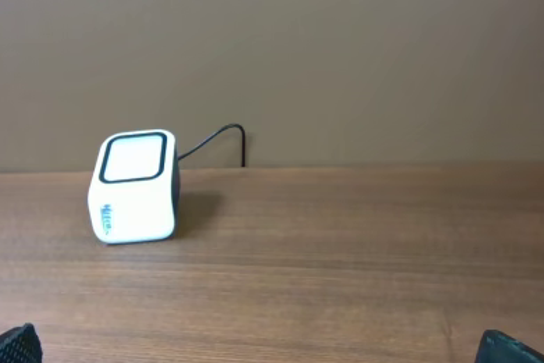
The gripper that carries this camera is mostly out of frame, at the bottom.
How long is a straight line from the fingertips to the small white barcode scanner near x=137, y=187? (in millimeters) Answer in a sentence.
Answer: Measured at the fingertips, my distance to the small white barcode scanner near x=137, y=187 is 398 mm.
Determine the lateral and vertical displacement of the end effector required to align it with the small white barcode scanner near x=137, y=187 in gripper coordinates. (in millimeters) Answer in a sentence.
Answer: The sideways and vertical offset from the gripper's axis to the small white barcode scanner near x=137, y=187 is 128 mm left and 126 mm down.
